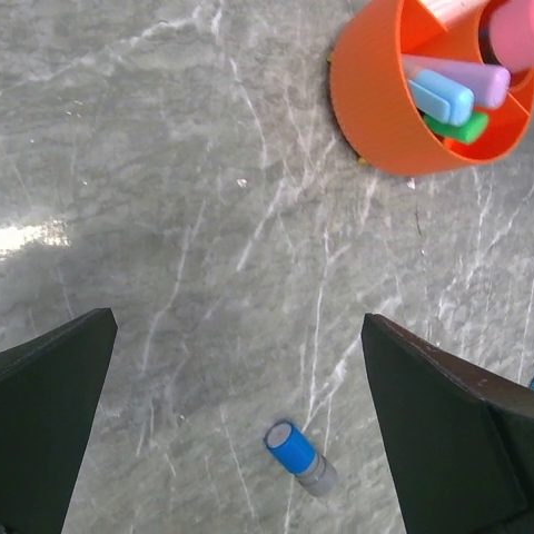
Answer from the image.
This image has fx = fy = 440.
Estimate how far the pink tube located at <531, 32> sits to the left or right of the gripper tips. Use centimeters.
right 16.7 centimeters
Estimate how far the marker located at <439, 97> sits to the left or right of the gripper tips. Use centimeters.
right 11.6 centimeters
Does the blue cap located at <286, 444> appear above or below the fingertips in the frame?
below
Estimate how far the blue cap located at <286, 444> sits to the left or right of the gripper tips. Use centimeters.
right 3.0 centimeters
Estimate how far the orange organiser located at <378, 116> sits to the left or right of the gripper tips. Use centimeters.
right 9.2 centimeters
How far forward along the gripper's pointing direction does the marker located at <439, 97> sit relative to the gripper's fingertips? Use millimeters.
167 millimeters
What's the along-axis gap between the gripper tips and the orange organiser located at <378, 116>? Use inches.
7.9 inches
